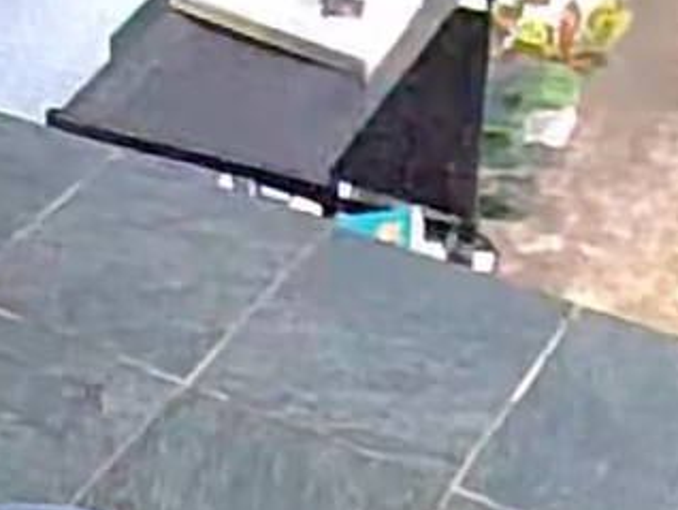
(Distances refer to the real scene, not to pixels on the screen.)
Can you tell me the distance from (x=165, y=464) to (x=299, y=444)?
65mm

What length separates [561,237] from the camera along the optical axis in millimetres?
2605

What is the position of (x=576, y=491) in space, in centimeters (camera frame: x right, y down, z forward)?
(11.1, 11.1, 78.7)

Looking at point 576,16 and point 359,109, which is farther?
point 576,16

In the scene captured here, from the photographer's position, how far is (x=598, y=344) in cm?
87.8

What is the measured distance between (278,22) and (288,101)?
0.380 ft

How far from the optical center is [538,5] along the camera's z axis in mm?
2745

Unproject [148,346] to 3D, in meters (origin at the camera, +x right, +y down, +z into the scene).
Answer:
(-0.099, 0.048, 0.878)

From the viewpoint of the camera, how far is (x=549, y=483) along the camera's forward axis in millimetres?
791

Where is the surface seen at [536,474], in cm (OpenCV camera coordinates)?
(9.3, 10.4, 79.4)

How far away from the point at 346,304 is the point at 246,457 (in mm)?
128

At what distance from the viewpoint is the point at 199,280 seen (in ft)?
3.016

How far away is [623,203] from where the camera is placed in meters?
2.692

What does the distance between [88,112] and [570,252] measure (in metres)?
1.202

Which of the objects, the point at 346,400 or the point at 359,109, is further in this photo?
the point at 359,109

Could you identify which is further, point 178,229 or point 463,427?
point 178,229

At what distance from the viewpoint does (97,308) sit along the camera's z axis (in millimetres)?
907

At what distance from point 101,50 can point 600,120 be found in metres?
1.435

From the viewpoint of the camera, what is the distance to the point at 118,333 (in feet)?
2.910

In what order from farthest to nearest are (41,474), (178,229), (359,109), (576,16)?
1. (576,16)
2. (359,109)
3. (178,229)
4. (41,474)

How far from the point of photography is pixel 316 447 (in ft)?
2.655

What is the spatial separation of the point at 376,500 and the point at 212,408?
0.104 metres

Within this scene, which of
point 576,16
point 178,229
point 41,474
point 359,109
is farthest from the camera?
point 576,16
